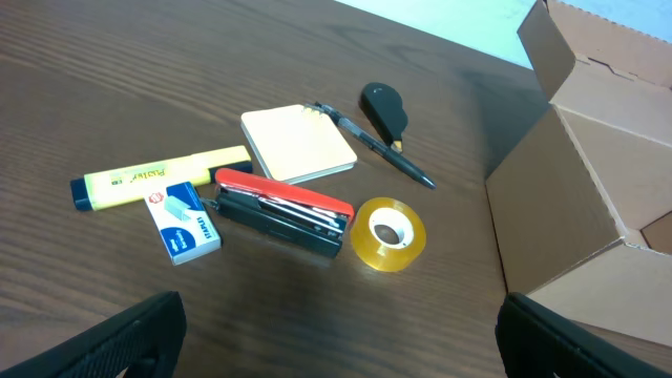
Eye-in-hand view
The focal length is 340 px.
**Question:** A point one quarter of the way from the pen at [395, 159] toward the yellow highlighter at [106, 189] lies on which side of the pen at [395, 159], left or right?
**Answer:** left

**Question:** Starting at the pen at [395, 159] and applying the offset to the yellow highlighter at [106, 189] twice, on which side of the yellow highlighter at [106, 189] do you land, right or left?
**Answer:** left

